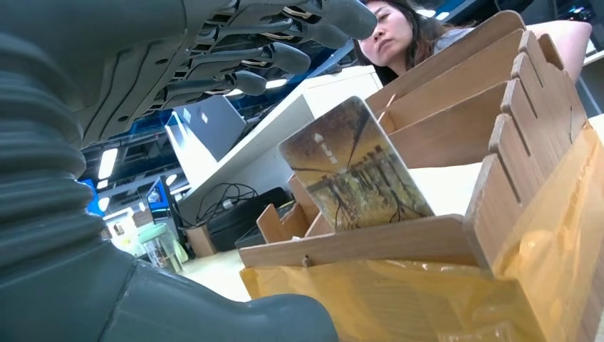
distance camera to point (498, 35) ... 19 centimetres
camera proximity point (426, 25) vs point (500, 18) ... point (500, 18)
lens-to-point (409, 112) distance ... 23 centimetres
point (407, 105) depth ... 23 centimetres
